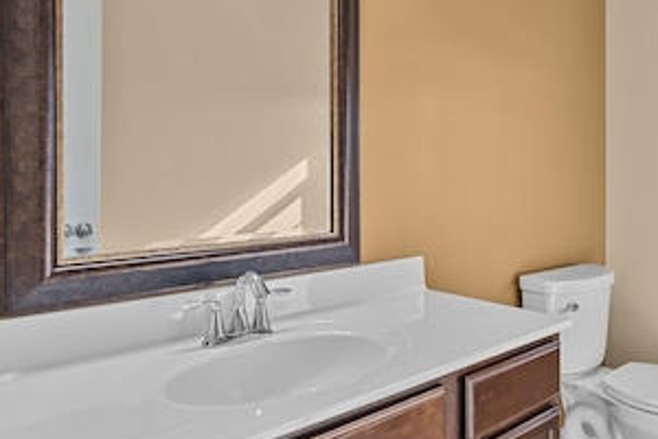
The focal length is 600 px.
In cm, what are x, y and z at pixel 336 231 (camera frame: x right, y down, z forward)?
(4, 3, 164)

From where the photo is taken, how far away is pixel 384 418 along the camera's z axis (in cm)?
103

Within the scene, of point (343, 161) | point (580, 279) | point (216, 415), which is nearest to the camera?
point (216, 415)

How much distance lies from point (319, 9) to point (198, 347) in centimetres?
88

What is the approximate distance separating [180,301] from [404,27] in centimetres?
98

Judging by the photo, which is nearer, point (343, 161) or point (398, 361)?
point (398, 361)

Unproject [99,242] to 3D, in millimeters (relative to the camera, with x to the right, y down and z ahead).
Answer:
(-428, 37, 1318)

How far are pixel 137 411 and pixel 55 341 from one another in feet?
1.12

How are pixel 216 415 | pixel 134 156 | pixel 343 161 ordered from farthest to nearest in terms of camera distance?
pixel 343 161 → pixel 134 156 → pixel 216 415

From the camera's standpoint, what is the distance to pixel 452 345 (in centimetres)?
121

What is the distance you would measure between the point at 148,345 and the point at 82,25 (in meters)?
0.64

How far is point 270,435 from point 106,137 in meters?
0.73

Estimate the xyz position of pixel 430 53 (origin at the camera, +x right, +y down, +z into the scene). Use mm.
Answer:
(323, -518, 1821)

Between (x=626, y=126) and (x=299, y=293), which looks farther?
(x=626, y=126)

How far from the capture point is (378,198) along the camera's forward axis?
1737 millimetres

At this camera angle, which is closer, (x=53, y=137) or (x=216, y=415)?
(x=216, y=415)

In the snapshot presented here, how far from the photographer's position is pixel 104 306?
1283 mm

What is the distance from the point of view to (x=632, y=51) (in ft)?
7.64

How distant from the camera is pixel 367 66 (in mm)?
1682

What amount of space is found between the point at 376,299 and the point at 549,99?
1.13 metres

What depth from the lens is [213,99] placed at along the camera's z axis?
147 cm

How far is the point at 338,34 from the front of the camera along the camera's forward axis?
5.24 feet

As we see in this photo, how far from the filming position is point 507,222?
2091 millimetres
